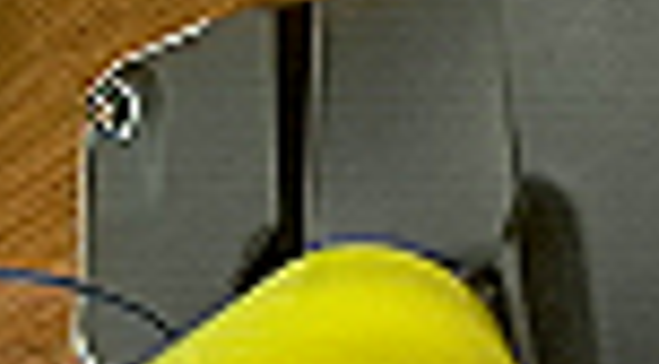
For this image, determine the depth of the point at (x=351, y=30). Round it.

65 centimeters

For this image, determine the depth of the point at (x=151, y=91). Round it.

71 centimeters

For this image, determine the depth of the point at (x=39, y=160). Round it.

107 centimeters

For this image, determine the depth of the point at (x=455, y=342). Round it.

14 centimeters

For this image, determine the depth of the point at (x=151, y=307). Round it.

65 centimeters

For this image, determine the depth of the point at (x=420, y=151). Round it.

57 centimeters

